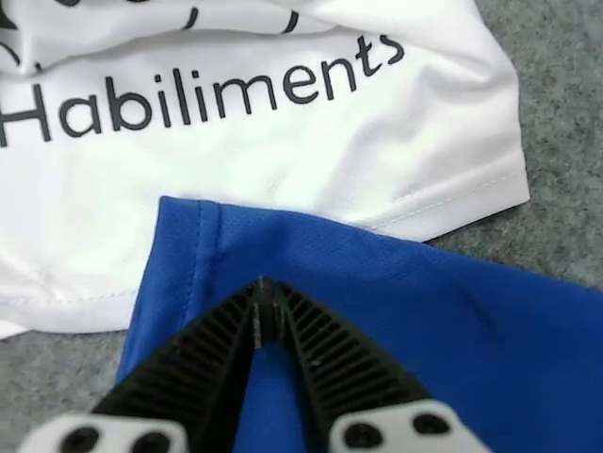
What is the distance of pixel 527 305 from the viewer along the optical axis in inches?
5.40

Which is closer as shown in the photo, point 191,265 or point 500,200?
point 191,265

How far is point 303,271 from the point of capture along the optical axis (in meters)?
0.13

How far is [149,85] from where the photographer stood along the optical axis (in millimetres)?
140

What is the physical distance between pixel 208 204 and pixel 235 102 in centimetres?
3.7

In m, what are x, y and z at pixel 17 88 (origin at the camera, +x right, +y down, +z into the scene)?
(-0.087, -0.042, 0.137)

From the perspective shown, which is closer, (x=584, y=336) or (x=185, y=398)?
(x=185, y=398)

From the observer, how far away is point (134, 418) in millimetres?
77

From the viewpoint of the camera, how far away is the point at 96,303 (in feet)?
0.45

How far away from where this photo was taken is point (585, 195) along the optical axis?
153mm

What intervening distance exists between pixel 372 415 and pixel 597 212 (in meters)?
0.13

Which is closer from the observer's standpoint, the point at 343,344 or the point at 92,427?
the point at 92,427

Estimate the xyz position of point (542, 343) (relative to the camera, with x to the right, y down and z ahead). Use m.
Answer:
(0.081, 0.039, 0.138)

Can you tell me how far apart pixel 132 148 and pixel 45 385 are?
79 millimetres

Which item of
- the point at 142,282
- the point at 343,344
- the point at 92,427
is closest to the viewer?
the point at 92,427

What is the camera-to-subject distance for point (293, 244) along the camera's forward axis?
13.1cm

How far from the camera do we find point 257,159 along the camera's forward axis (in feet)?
0.47

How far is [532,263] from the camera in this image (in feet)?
0.49

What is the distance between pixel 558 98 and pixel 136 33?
0.474ft

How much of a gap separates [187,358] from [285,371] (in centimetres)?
4.5

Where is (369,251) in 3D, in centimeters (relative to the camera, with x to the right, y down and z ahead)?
(2.5, 0.9, 13.3)

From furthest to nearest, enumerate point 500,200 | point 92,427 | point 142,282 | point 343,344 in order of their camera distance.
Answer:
point 500,200 → point 142,282 → point 343,344 → point 92,427

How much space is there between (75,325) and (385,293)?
98mm
